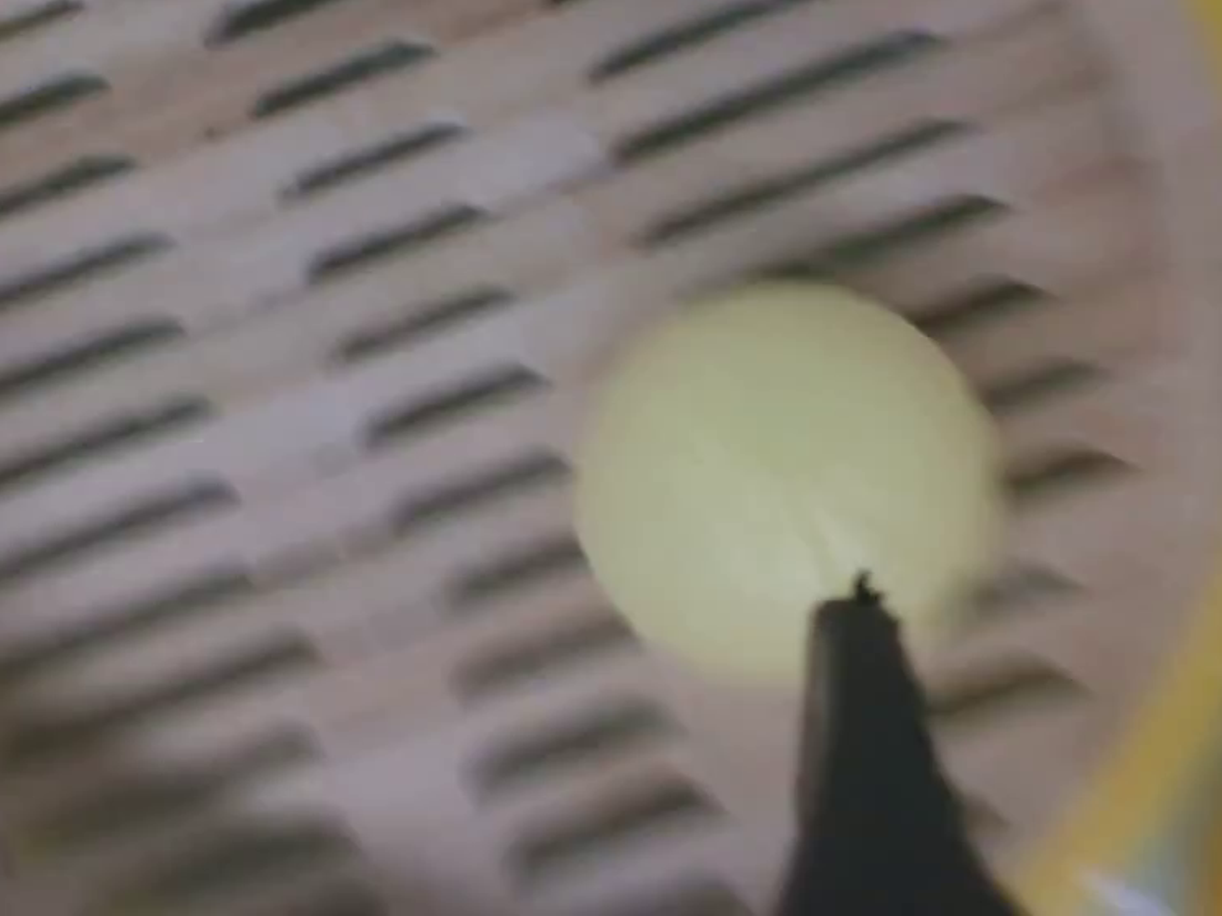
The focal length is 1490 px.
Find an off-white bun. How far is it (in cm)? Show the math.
Pixel: (790, 444)
Opposite edges: (581, 543), (990, 419)
Span in the image = √((990 − 581)² + (543 − 419)²) = 427 px
Physical span ≈ 5.7 cm
Distance from the camera = focal length × physical span ÷ span in the image = 1490 × 5.7 ÷ 427 = 19.9 cm
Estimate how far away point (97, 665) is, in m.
0.23
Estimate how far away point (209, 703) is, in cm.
22.4
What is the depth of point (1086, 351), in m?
0.21
